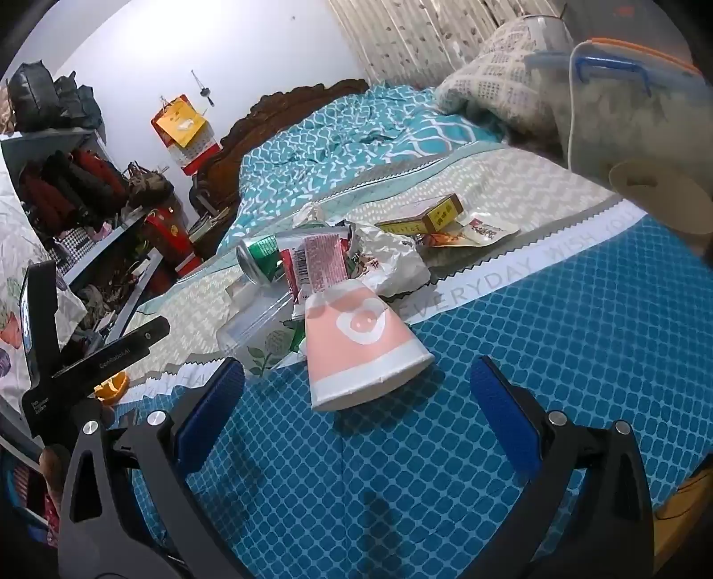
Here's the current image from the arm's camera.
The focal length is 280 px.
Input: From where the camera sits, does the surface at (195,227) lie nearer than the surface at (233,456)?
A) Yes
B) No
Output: B)
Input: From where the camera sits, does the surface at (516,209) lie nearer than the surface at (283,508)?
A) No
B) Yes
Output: A)
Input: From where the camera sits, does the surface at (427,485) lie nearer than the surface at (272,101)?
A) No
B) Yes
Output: B)
